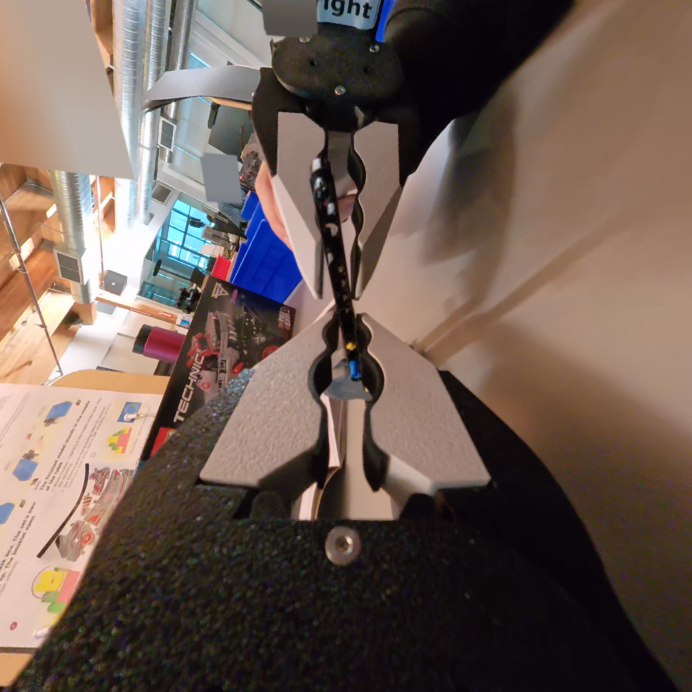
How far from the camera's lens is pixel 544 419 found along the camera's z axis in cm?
12.3

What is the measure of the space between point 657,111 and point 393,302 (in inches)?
6.59

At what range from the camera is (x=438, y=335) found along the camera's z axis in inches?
7.49

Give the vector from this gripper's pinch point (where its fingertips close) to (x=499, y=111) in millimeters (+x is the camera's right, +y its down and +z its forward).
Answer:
(111, -155, 57)

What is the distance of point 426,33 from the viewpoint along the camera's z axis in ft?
0.672

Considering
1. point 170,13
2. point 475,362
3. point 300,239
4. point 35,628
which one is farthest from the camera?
point 170,13

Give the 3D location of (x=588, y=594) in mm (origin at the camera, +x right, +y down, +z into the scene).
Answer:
(40, 41, 48)

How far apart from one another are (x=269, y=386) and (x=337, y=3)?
21.1 cm

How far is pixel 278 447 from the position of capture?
0.071m

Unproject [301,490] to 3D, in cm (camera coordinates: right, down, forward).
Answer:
(-1.1, 3.6, 7.2)

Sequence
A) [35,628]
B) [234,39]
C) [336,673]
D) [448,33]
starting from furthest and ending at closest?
[234,39] > [35,628] > [448,33] > [336,673]

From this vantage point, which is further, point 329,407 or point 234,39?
point 234,39

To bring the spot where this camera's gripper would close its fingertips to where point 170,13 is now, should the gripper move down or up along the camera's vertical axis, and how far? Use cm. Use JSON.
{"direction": "up", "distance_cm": 501.8}

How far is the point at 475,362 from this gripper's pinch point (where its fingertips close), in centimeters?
7.6

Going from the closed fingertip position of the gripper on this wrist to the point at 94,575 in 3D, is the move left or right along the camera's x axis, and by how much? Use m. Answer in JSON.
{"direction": "left", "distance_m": 0.043}

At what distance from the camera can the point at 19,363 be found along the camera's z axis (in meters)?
4.831

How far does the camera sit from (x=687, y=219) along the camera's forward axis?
0.104 meters

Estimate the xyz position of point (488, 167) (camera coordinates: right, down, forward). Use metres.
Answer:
(0.098, -0.124, 0.201)

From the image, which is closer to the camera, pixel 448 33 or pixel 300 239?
pixel 300 239

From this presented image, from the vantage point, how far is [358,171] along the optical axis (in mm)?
157

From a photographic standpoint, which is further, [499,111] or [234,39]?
[234,39]

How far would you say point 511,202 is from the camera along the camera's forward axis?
0.174m

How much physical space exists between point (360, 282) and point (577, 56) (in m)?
0.187

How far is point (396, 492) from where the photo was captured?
0.071 meters

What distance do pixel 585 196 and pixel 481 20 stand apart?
0.546ft

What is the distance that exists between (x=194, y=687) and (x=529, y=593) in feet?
0.158

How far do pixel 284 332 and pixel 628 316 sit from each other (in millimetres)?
404
